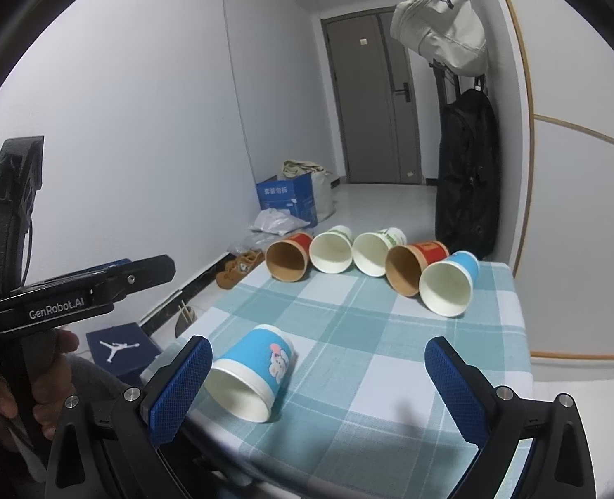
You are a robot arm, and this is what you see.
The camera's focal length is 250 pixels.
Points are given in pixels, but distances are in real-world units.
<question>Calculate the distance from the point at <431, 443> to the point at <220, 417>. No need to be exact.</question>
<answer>19 cm.</answer>
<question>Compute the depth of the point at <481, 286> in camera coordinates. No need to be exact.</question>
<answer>30 cm.</answer>
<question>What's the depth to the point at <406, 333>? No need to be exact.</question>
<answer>26 cm.</answer>
